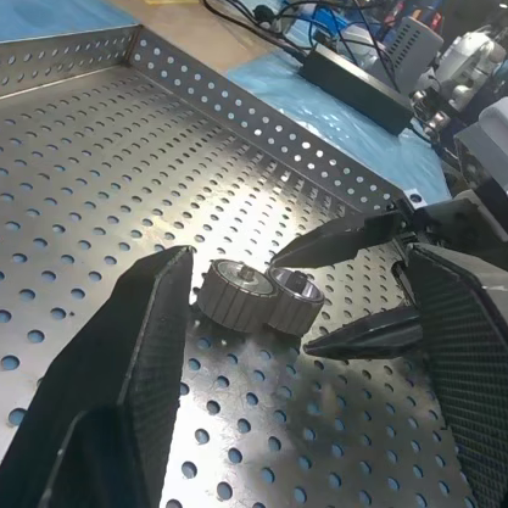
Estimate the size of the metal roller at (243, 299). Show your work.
Physical size ≈ 3.6 cm
Edge pixels: (203, 281), (271, 312)
Apparent size = √((271 − 203)² + (312 − 281)²) = 75 px
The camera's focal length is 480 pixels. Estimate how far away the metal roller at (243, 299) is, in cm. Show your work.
Depth = focal length × physical size / apparent size = 480 × 3.6 / 75 = 23.0 cm
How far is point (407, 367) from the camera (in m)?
0.285
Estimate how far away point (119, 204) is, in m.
0.270
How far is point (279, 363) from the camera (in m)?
0.234
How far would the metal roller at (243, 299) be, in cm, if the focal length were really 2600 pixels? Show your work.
Depth = focal length × physical size / apparent size = 2600 × 3.6 / 75 = 124.8 cm
